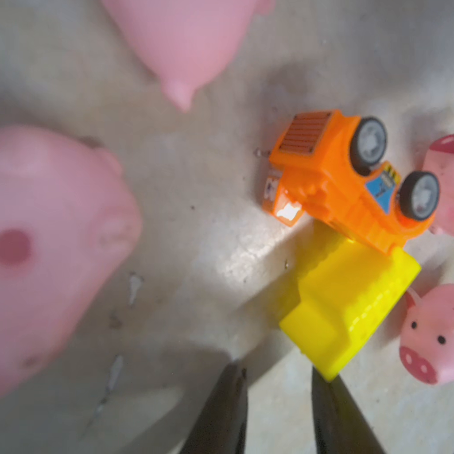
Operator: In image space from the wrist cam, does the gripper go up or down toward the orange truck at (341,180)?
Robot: Up, in the image.
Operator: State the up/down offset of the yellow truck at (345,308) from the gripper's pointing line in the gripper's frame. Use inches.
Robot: Shift 1.2 inches up to line up.
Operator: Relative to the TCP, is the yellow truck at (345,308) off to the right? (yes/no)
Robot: Yes
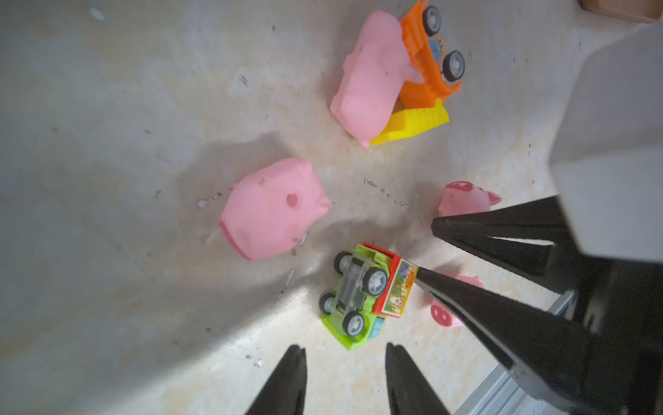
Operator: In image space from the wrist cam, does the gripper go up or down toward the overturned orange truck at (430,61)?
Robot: Up, in the image.
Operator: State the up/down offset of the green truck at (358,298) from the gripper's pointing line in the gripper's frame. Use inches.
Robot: Shift 0.2 inches up to line up.
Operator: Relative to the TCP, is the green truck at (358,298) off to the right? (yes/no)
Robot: Yes
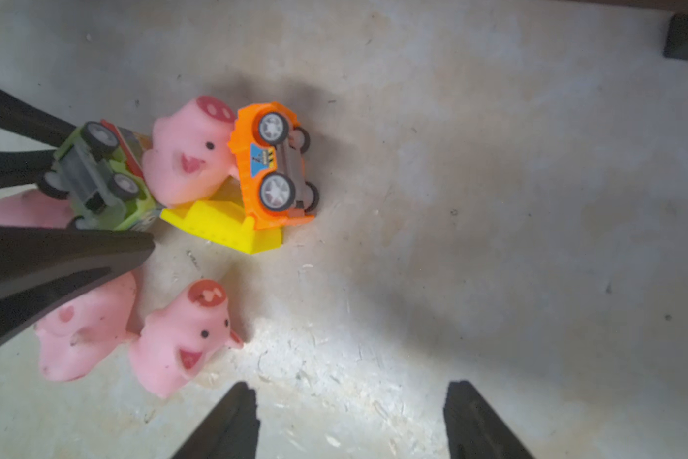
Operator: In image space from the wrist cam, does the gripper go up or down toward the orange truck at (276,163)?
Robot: Up, in the image.
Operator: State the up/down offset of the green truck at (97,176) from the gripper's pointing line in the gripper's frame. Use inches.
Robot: Shift 1.4 inches up to line up.
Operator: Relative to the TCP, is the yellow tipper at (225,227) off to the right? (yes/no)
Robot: No
